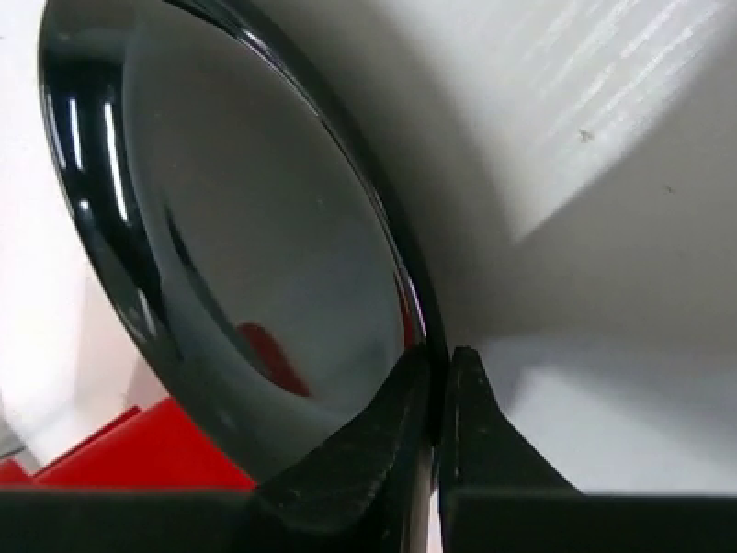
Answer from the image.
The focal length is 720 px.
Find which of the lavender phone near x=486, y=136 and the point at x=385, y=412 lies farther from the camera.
not in view
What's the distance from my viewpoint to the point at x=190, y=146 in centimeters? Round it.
19 cm
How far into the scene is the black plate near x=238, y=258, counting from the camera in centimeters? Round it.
20 cm
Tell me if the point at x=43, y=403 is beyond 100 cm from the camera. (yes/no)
no
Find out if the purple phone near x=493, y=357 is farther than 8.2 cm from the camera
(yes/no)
not visible
